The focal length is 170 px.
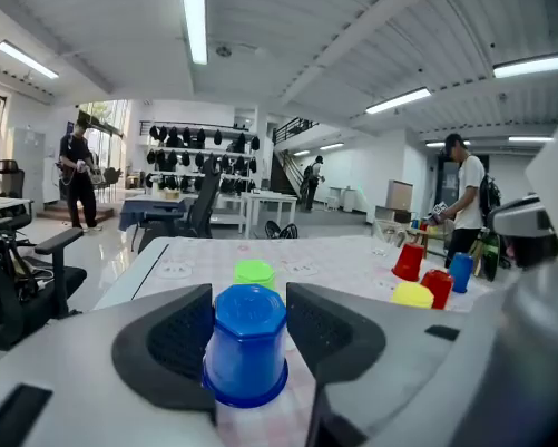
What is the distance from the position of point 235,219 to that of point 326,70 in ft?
10.225

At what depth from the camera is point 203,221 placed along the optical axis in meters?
1.136

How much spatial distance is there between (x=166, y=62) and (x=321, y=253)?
131.84 inches

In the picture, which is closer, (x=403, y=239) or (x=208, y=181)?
(x=208, y=181)

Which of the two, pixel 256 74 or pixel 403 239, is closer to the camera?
pixel 403 239

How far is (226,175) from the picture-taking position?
111.41 inches

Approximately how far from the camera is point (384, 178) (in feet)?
14.793

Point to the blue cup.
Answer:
[245, 345]

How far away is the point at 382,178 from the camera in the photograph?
179.75 inches

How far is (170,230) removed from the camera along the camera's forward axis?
3.127 ft

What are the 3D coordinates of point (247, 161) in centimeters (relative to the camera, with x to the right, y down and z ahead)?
(-55.4, -114.8, 292.8)

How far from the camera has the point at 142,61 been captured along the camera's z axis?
1.380m

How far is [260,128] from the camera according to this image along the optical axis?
10.593 ft

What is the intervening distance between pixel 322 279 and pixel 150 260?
1.174ft

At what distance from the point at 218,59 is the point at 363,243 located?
3.112m

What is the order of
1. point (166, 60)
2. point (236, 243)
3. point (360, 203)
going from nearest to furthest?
1. point (236, 243)
2. point (166, 60)
3. point (360, 203)

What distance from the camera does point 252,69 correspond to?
215.1 cm

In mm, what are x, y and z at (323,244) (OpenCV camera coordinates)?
(146, 70, 557)
